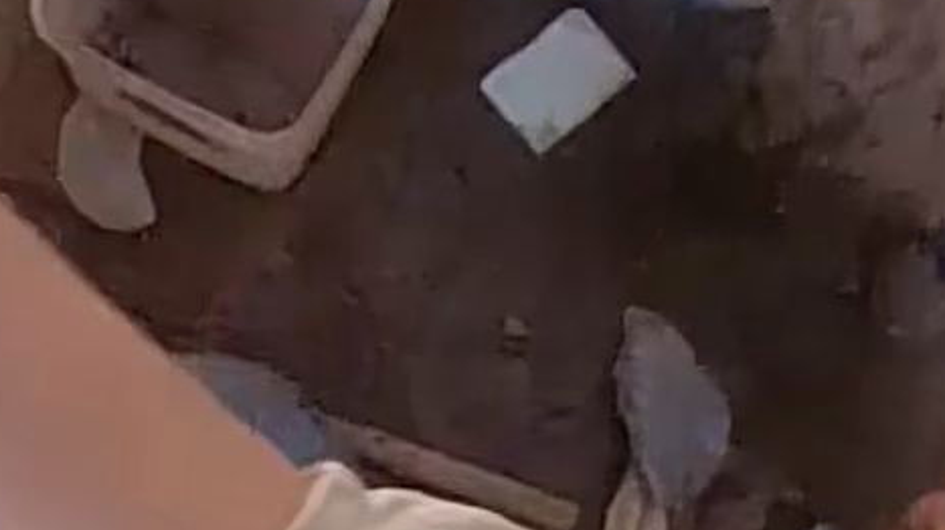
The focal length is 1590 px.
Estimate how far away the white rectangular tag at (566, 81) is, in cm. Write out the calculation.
Edge pixels: (501, 118), (606, 32)
Actual size: about 6.5 cm
Apparent size = sqrt((606 - 501)^2 + (118 - 32)^2) = 136 px
Distance from the camera = focal length * actual size / apparent size = 1590 * 6.5 / 136 = 76.0 cm
